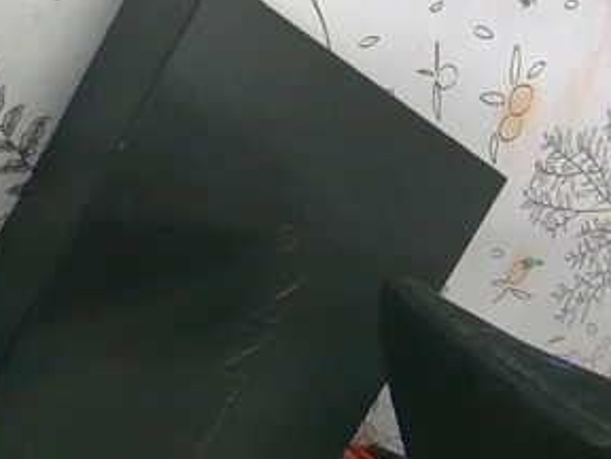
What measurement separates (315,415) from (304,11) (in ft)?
0.303

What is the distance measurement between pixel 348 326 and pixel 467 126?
70 millimetres

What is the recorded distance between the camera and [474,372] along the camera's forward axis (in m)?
0.110

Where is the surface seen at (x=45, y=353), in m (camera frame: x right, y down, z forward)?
(-0.047, 0.023, 0.147)

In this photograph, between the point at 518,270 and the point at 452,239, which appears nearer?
the point at 452,239

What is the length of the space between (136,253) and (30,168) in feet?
0.095

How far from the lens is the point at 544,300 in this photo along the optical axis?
28.8cm

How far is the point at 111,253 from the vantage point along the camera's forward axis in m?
0.147

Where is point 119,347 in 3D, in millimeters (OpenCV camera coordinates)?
(-35, 23, 157)

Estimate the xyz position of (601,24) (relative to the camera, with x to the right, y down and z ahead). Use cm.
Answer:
(8.2, -5.8, 24.9)

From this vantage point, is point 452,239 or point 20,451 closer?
point 20,451

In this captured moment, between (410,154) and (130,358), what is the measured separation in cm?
7.4

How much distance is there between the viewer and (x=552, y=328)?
298 millimetres

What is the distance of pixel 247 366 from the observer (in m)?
0.180

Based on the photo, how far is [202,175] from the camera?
0.153 meters

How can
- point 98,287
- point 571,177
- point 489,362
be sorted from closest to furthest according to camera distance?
point 489,362, point 98,287, point 571,177

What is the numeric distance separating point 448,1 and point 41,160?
0.109m

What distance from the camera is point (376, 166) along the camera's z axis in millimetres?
180

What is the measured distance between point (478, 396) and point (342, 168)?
0.074m

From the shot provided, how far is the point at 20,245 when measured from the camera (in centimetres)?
15.2

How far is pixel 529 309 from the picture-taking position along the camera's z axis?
28.4cm

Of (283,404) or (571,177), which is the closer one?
(283,404)

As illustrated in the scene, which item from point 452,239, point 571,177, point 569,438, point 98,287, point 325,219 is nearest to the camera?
point 569,438
